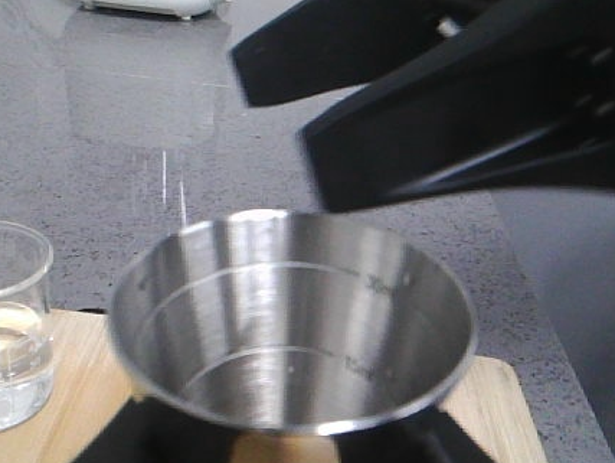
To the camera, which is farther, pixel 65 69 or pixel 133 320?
pixel 65 69

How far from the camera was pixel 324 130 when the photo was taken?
0.164 m

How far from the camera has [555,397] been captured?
1.088 ft

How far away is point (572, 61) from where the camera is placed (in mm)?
156

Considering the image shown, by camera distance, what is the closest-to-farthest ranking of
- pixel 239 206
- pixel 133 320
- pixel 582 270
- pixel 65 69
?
pixel 133 320, pixel 239 206, pixel 65 69, pixel 582 270

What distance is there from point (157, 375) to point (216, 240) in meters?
0.023

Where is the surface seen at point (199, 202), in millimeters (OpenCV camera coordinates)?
(-70, -19, 459)

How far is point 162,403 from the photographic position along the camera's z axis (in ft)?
0.274

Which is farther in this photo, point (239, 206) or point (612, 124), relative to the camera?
point (239, 206)

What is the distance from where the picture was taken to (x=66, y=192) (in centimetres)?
44.9

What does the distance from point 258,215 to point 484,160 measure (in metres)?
0.075

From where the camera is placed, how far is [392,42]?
23.8cm

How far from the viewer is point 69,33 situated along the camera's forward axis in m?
0.778

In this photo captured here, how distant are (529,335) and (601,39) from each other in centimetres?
25.1

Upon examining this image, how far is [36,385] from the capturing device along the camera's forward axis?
0.838 ft

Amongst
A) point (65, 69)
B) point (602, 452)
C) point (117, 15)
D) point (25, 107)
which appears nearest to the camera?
point (602, 452)

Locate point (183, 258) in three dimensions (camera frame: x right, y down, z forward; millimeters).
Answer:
(-19, 4, 109)

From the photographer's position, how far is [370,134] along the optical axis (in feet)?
0.541

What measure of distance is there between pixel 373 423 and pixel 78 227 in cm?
36.4

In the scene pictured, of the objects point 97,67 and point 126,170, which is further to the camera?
point 97,67

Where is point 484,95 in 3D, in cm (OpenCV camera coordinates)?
(4.0, -3.1, 16.2)

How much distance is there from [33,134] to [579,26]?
461 millimetres

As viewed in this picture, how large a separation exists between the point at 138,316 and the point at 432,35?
17.0cm
